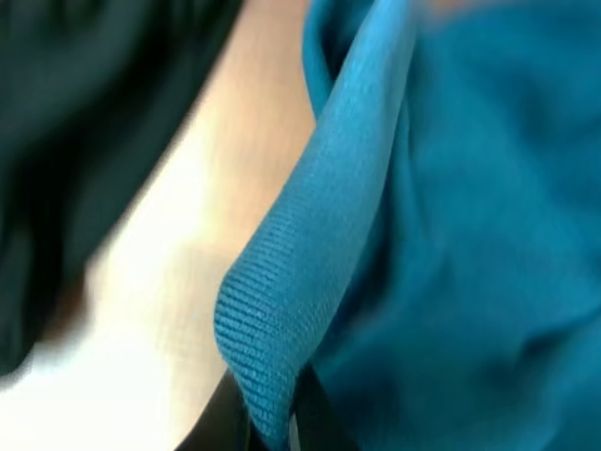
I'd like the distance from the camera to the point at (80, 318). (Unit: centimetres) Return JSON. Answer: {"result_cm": 22.1}
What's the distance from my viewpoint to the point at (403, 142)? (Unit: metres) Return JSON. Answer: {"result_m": 0.200}
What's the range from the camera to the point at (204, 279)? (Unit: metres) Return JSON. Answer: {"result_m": 0.226}
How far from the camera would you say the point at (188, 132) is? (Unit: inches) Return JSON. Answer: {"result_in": 8.9}
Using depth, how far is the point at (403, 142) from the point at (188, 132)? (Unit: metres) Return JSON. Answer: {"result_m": 0.116}
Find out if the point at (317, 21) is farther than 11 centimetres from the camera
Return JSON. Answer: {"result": true}
